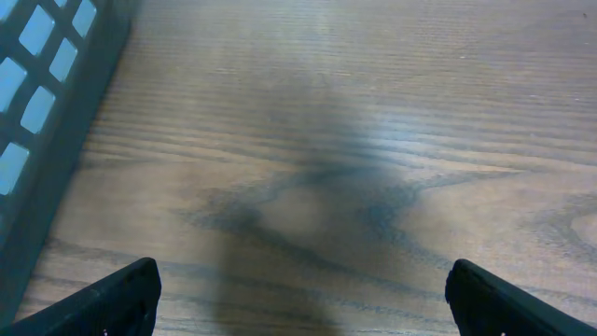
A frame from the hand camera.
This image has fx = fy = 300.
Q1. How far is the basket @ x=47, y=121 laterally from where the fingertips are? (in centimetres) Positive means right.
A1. -15.1

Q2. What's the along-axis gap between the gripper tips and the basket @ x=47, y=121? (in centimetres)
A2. 10.2

